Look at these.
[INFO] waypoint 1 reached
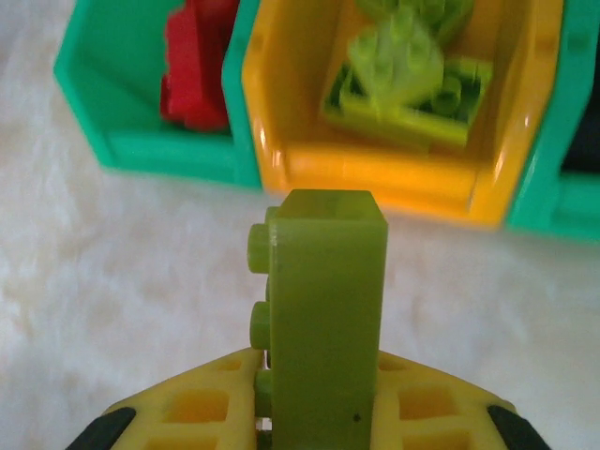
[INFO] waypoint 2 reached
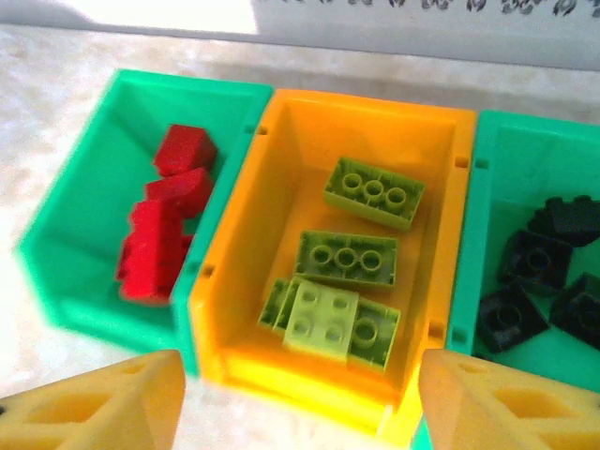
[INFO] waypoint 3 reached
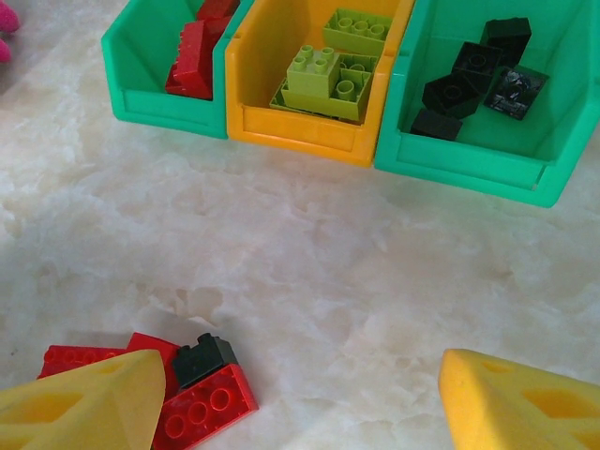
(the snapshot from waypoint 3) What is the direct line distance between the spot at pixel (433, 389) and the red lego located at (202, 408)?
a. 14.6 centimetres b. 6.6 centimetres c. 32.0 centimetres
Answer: a
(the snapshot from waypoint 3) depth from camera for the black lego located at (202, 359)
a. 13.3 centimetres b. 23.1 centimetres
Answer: b
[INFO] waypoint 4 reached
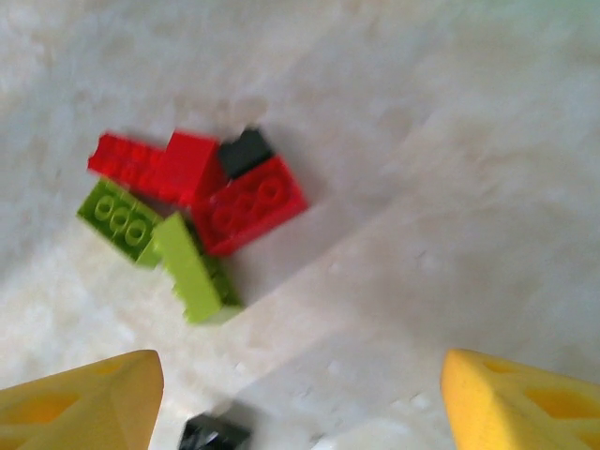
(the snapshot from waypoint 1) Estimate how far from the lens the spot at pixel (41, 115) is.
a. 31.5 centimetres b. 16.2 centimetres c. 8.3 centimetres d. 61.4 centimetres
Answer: a
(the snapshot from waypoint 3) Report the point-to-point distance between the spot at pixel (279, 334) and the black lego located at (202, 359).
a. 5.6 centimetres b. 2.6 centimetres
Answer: a
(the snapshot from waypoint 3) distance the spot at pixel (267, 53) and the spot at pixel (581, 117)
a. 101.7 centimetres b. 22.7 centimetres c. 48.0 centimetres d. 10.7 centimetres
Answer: b
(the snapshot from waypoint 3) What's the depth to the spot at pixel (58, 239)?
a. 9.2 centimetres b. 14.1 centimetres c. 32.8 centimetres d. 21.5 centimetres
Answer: c
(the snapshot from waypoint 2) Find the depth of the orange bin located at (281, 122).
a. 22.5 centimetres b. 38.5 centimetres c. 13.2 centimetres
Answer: a
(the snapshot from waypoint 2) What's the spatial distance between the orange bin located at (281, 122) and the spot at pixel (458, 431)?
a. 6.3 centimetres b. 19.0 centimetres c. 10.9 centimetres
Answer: b
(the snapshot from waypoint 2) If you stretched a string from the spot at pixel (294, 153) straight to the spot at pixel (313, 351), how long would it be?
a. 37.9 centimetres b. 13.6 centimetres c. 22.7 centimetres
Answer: b
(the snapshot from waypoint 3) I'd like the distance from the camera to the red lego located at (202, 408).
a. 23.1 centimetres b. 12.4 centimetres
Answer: a
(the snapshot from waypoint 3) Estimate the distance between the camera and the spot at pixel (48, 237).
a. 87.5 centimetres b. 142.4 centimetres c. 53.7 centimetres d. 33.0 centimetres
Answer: d
